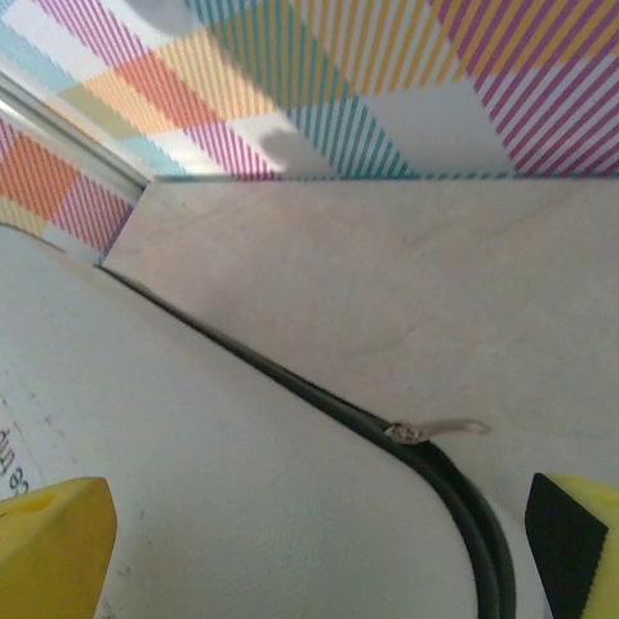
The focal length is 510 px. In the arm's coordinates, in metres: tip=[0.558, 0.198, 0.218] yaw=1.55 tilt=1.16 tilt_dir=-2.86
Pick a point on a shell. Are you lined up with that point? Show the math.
Shell: at (191, 479)
Going straight down, the gripper lands at: (569, 595)
Error right in the image ≈ -0.038 m
Error up in the image ≈ 0.011 m
Image right, in the arm's axes = (cos(yaw), sin(yaw)) = (cos(1.55), sin(1.55)) = (0.021, 1.000)
Image up, in the arm's axes = (-sin(yaw), cos(yaw)) = (-1.000, 0.021)
Move = error right · image right + error up · image up = -0.038 · (0.021, 1.000) + 0.011 · (-1.000, 0.021) = (-0.012, -0.038) m
Target = tip + move = (0.558, 0.198) + (-0.012, -0.038) = (0.546, 0.160) m
Length of the move = √((-0.012)² + (-0.038)²) = 0.040 m
Lined up (within 0.02 m)? 0.040 ≥ 0.02, so no
